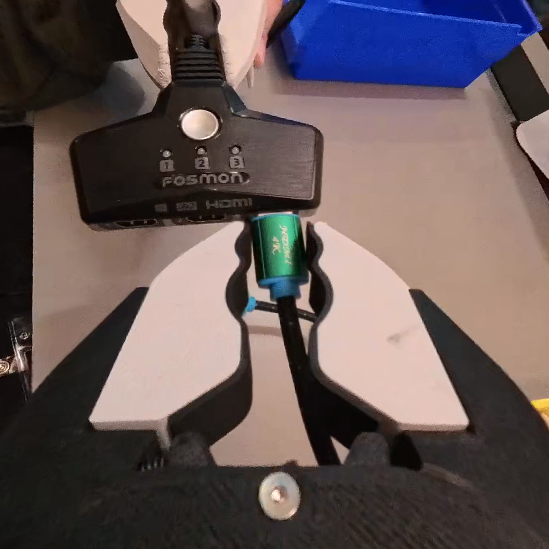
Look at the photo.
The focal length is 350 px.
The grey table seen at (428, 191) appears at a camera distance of 40cm.
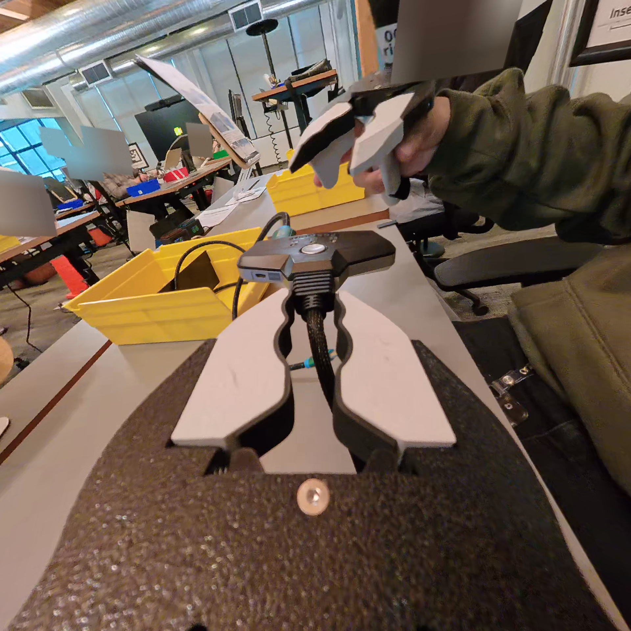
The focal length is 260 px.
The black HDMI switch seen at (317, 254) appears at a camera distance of 16cm.
